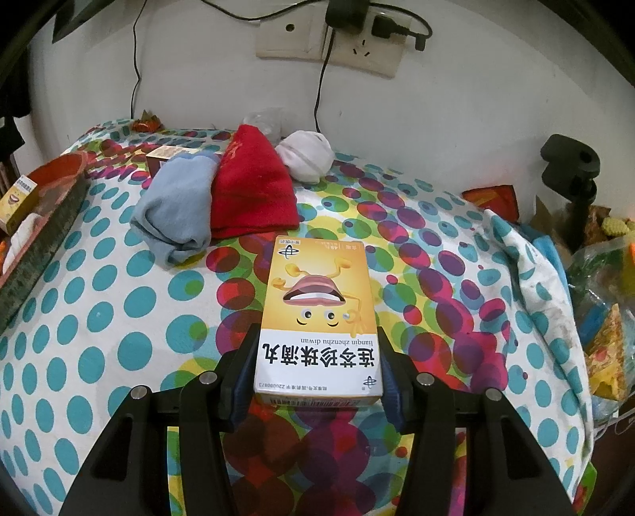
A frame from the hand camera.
Q: For the red sock at (x=252, y=191) and the light blue sock roll at (x=174, y=210), how much farther from the camera is the first in cm?
A: 4.3 centimeters, approximately.
Q: Please compare the spot at pixel (x=151, y=269) and the spot at pixel (x=386, y=470) and say which is nearer to the camera.
A: the spot at pixel (x=386, y=470)
Q: Which is the closer of the two, the spot at pixel (x=440, y=395) or the yellow medicine box at (x=317, y=318)?
A: The spot at pixel (x=440, y=395), I think.
Q: Tell which is farther away: the spot at pixel (x=222, y=236) or the spot at pixel (x=447, y=378).
A: Farther: the spot at pixel (x=222, y=236)
Q: Find the depth of the spot at pixel (x=189, y=371). Use cm.
A: 10.5 centimeters.
Q: i need the depth for the spot at pixel (x=313, y=304)
Use cm.
A: About 10.5 centimeters.
Q: Between the light blue sock roll at (x=174, y=210) and the yellow medicine box at (x=317, y=318), what's the distance in cm?
A: That's roughly 10.2 centimeters.
